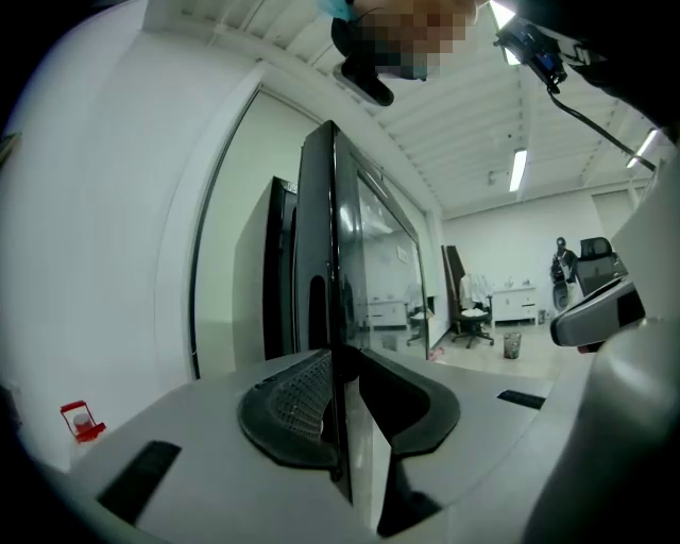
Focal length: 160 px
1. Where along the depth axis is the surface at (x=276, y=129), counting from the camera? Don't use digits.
one hundred one centimetres
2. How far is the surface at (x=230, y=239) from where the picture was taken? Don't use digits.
seventy-four centimetres
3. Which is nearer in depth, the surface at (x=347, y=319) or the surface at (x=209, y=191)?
the surface at (x=347, y=319)
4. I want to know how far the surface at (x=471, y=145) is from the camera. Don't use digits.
one hundred eighty-one centimetres
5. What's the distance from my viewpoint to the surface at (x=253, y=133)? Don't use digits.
eighty-six centimetres
